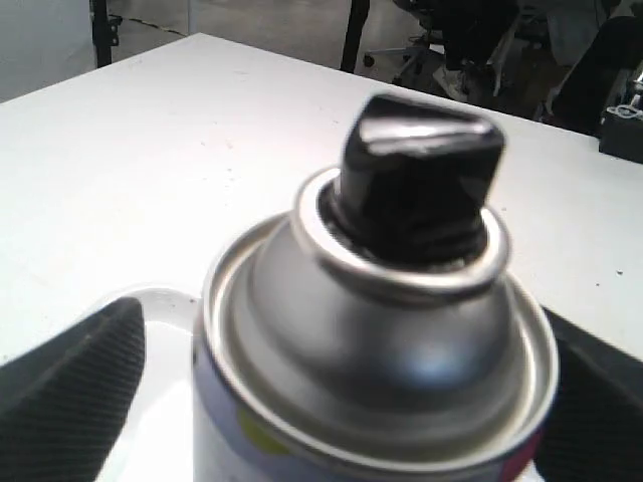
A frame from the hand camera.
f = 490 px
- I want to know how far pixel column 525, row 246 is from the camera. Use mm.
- 346 millimeters
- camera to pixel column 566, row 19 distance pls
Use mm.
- 2680 millimeters
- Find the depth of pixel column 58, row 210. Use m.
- 0.297 meters
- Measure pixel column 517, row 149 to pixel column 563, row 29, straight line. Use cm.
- 266.0 centimeters
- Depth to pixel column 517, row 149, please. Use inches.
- 19.3 inches
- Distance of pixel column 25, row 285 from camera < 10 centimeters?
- no
